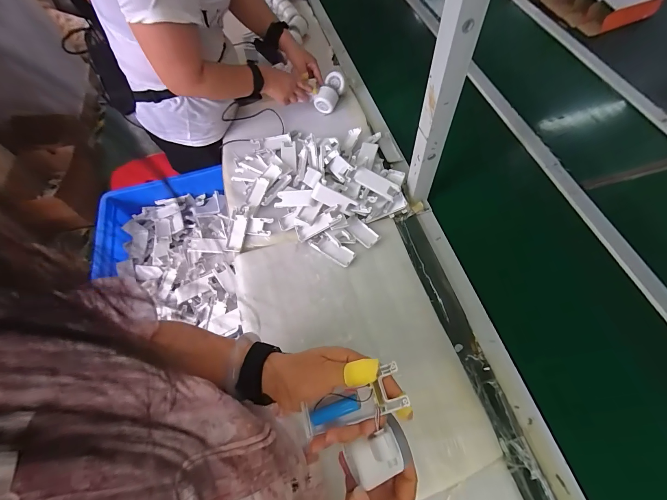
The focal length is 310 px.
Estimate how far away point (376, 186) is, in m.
0.671
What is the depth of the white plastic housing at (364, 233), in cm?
67.3
